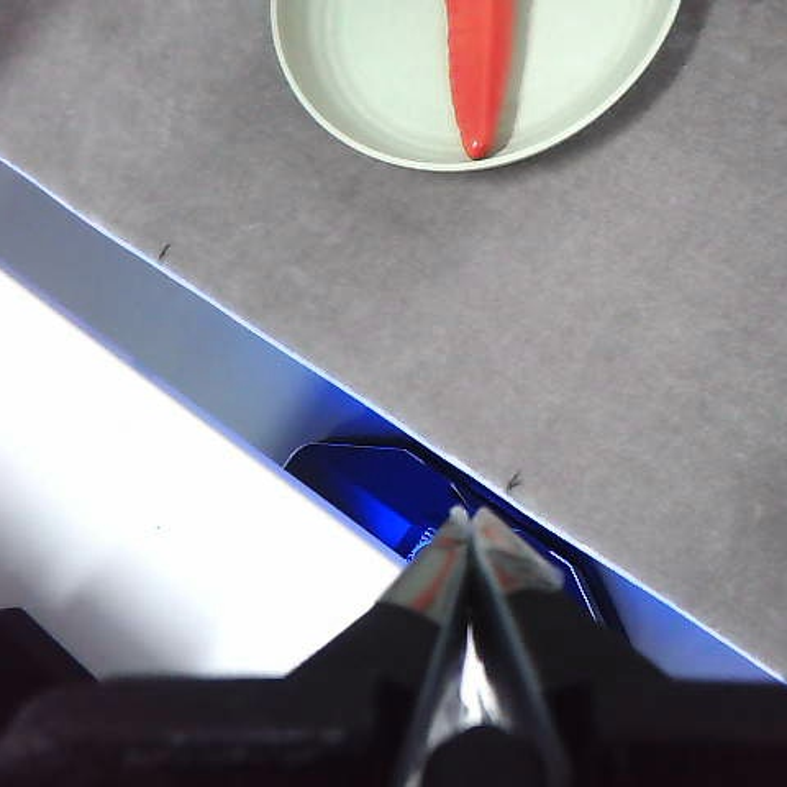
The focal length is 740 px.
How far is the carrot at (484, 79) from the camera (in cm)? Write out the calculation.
Real size ≈ 2.6 cm
Endpoints: (451, 79), (507, 79)
Size in the image = 507 - 451 = 56 px
Distance from the camera = focal length · real size / size in the image = 740 · 2.6 / 56 = 34.4 cm
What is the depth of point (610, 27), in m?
0.351
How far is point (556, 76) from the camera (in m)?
0.354
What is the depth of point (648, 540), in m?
0.313
